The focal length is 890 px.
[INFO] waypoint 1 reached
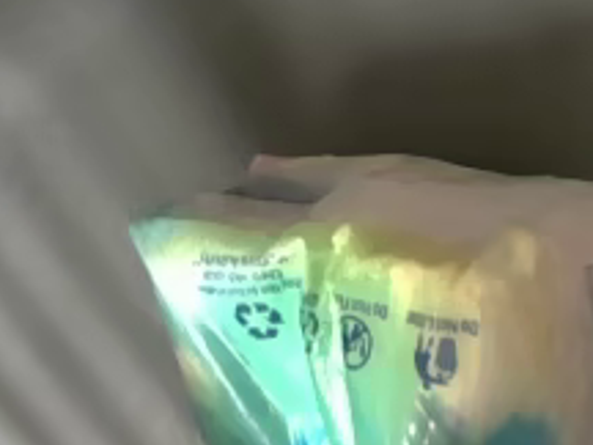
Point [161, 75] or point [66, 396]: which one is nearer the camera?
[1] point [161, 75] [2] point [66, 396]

[1]

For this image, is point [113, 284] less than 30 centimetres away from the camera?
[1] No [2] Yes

[2]

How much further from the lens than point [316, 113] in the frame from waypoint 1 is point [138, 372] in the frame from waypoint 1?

2.2 centimetres

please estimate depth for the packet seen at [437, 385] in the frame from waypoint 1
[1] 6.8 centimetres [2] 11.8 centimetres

[1]

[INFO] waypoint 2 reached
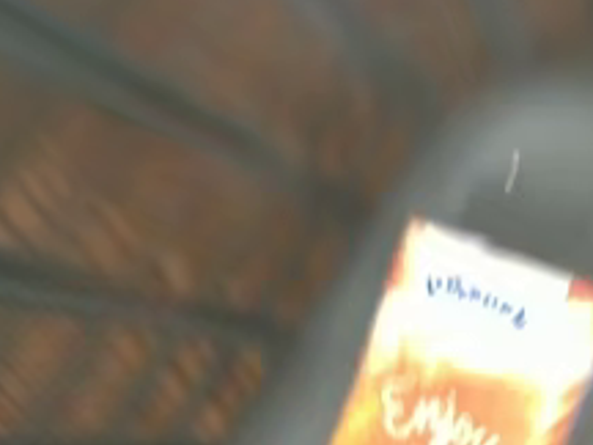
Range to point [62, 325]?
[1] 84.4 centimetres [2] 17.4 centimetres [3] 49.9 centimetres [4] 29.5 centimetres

[2]

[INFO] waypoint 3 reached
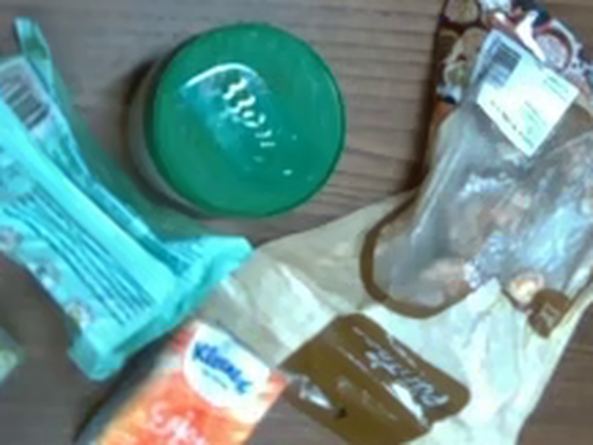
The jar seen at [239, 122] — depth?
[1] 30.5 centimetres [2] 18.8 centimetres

[1]

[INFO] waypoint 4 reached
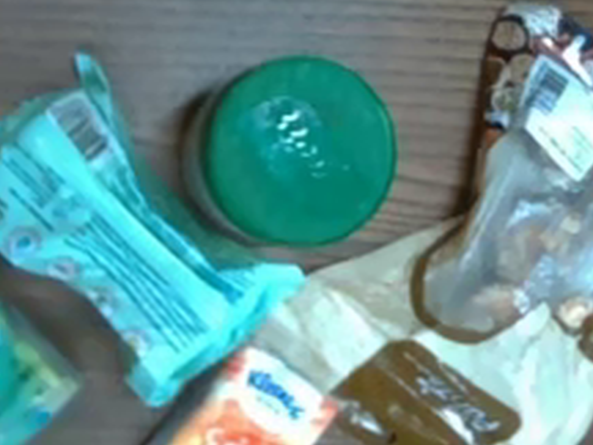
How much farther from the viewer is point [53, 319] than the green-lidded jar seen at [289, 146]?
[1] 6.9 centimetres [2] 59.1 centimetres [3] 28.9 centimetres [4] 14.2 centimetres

[1]

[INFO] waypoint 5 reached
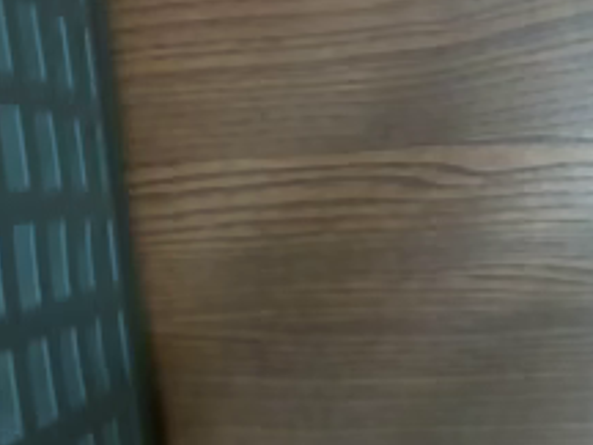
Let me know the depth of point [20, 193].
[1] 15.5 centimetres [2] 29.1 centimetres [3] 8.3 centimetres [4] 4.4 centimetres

[2]

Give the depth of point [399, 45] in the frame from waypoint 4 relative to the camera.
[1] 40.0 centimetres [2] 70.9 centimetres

[1]

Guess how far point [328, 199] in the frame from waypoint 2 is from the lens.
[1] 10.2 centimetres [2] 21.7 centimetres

[2]

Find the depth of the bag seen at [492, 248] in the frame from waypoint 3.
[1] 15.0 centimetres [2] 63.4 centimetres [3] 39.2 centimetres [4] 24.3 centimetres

[3]

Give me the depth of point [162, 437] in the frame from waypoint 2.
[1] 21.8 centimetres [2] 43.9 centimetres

[1]

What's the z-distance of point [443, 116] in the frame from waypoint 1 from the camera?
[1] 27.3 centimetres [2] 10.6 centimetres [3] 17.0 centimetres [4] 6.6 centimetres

[2]

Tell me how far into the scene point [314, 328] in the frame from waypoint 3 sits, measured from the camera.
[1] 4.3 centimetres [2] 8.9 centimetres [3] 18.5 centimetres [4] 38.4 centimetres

[4]

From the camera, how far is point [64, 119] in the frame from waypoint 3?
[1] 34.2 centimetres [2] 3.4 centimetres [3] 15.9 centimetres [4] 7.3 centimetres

[1]

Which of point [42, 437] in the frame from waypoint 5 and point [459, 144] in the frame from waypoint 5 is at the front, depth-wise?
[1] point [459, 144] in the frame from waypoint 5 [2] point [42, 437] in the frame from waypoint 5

[2]

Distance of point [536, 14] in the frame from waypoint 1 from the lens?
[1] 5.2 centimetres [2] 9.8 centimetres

[2]

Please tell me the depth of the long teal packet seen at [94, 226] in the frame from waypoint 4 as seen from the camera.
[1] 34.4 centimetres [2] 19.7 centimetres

[1]

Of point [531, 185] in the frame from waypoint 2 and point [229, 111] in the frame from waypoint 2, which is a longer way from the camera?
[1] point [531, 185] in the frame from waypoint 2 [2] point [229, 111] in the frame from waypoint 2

[1]

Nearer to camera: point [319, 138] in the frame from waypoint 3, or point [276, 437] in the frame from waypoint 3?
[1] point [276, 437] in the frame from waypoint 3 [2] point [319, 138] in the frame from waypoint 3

[2]

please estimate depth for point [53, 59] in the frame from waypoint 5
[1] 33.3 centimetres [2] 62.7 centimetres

[1]

